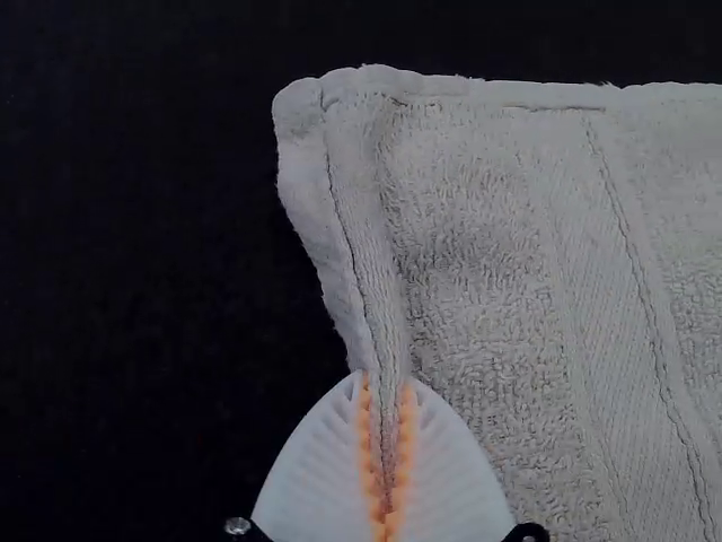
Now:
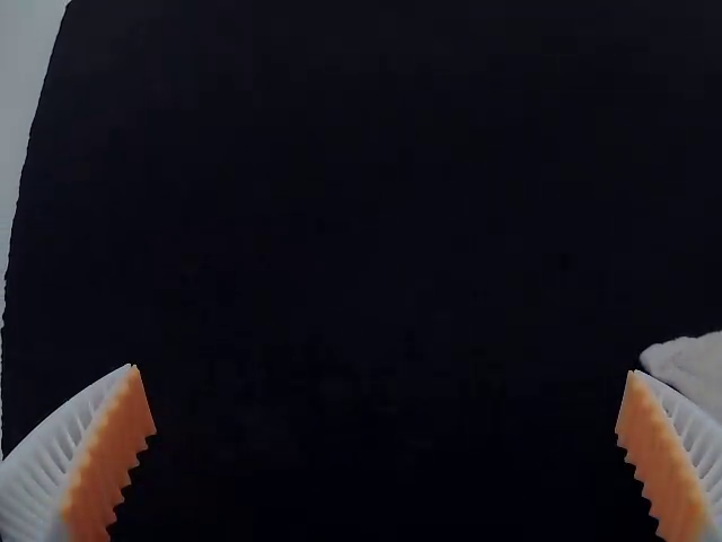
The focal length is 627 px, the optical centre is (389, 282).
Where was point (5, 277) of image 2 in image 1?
out of view
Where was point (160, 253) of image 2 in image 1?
out of view
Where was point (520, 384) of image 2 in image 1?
out of view
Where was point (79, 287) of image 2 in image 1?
out of view
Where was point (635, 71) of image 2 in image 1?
out of view
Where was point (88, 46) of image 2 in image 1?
out of view
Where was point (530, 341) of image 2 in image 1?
out of view
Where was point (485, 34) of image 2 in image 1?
out of view
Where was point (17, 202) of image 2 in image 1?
out of view
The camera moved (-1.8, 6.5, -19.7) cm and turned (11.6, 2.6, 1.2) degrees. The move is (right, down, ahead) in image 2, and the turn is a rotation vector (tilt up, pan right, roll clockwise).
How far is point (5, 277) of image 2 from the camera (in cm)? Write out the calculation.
Match in image 1: out of view, so can't triangulate
Depth by eye ~ 27.3 cm
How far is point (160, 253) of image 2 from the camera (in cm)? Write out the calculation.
Match in image 1: out of view, so can't triangulate
Depth by eye ~ 28.6 cm
